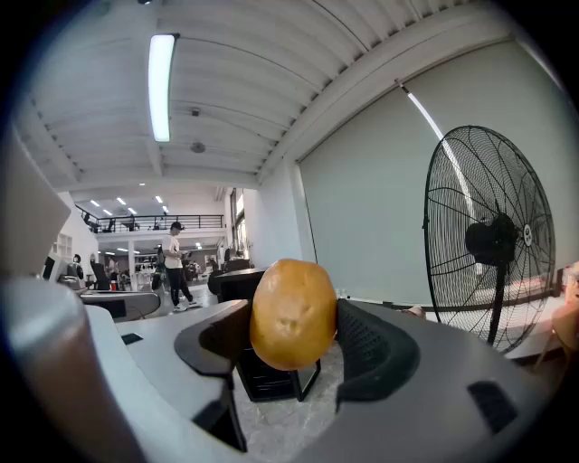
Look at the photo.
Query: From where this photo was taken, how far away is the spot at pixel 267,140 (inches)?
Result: Its depth is about 81.6 in.
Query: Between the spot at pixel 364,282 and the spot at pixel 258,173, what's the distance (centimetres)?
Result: About 293.1 cm.
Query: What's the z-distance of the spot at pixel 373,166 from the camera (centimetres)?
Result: 124.7 cm, roughly.
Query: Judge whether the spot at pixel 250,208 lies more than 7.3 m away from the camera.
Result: no
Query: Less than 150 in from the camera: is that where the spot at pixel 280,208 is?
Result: yes
